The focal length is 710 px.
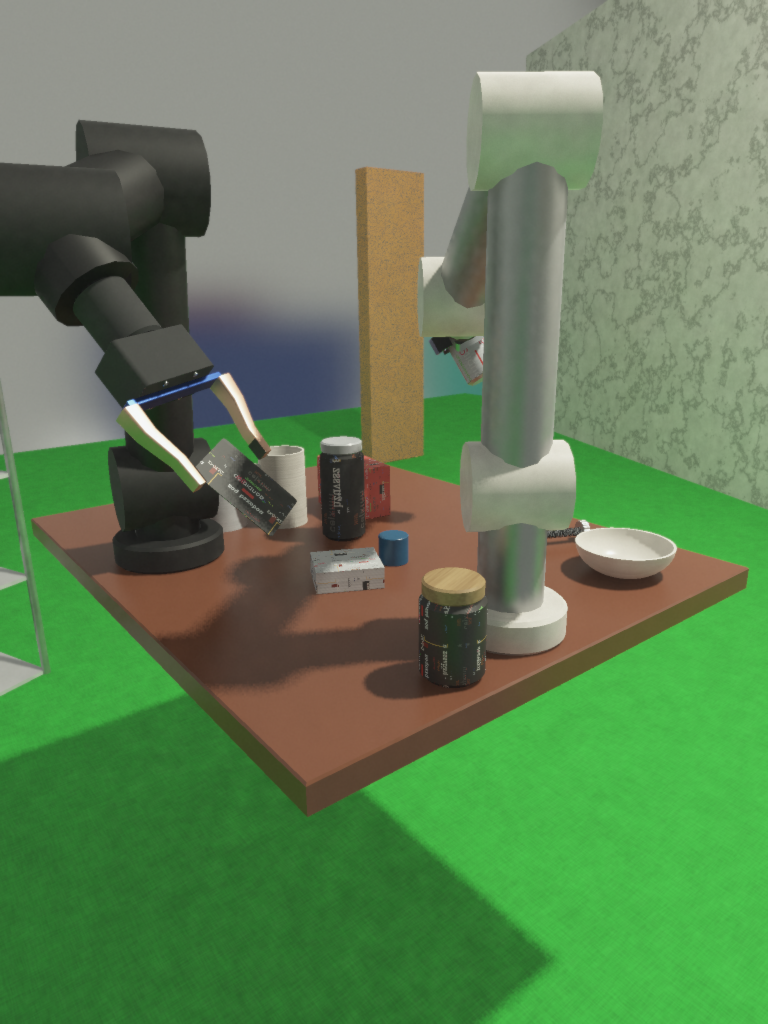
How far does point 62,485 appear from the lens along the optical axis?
3785 mm

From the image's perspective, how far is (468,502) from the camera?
66.9cm

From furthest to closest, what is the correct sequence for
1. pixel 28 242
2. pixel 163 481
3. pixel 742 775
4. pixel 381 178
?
pixel 381 178
pixel 742 775
pixel 163 481
pixel 28 242

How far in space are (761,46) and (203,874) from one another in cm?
367.3

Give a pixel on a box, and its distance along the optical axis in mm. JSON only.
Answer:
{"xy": [346, 570], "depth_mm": 821}

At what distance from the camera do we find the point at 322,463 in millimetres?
971

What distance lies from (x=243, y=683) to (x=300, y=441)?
167.05 inches

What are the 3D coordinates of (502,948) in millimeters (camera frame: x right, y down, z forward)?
(182, 669, 1090)

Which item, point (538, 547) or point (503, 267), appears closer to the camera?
point (503, 267)

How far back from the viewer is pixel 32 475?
400.5 centimetres

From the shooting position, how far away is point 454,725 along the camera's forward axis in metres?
0.595

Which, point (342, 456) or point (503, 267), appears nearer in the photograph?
point (503, 267)

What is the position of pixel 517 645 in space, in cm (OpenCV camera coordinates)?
(12.6, 12.6, 67.2)

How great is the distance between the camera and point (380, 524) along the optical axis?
1067mm

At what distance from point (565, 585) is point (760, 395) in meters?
2.832

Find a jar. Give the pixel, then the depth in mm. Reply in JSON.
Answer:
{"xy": [342, 488], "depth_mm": 968}

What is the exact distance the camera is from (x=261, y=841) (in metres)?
1.309

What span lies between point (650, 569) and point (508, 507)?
0.270 meters

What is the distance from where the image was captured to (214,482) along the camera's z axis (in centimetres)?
59.6
